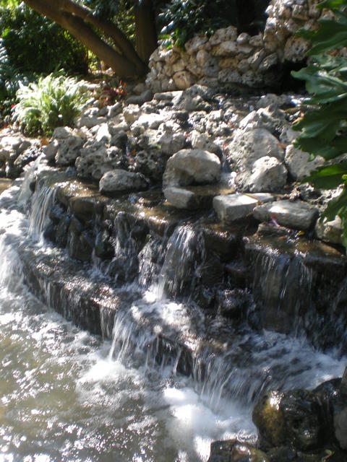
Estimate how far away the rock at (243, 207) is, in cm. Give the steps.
Opposite edges: (212, 205), (274, 199)
True size ≈ 42.0 cm
Size in the image = √((274 − 212)² + (205 − 199)²) = 62 px
Focal length ≈ 510 px
Depth = focal length × true size / size in the image = 510 × 42.0 / 62 = 345.5 cm
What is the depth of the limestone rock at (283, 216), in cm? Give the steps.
Opposite edges: (254, 207), (317, 219)
True size ≈ 40.6 cm
Size in the image = √((317 − 254)² + (219 − 207)²) = 64 px
Depth = focal length × true size / size in the image = 510 × 40.6 / 64 = 323.5 cm
